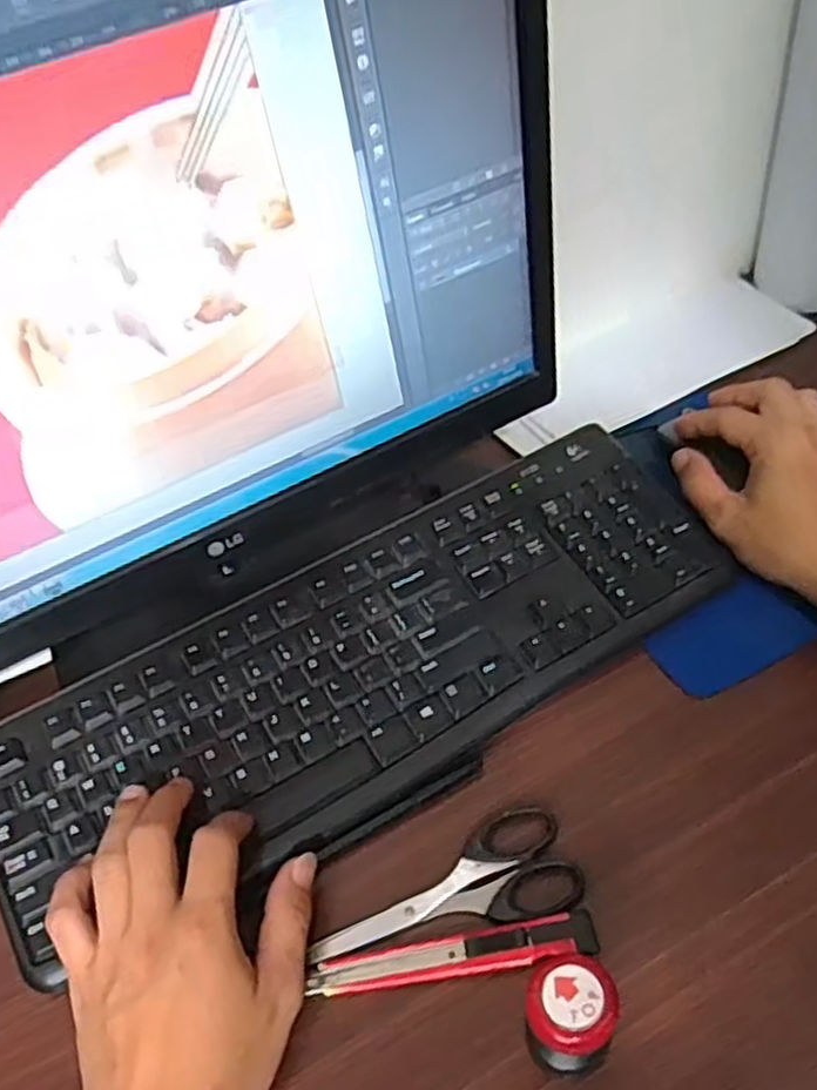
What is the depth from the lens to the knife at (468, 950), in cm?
38.3
